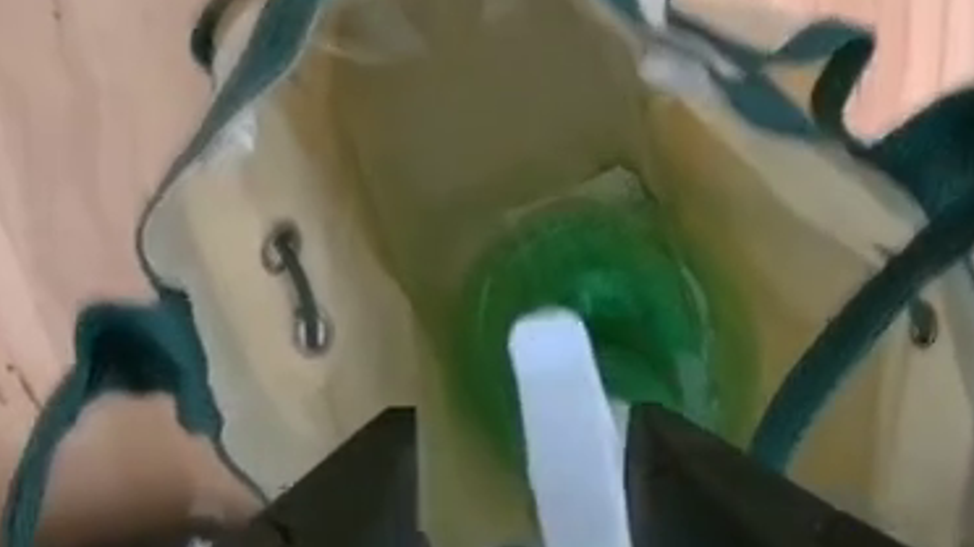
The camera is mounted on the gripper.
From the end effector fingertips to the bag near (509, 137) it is 6.8 in.
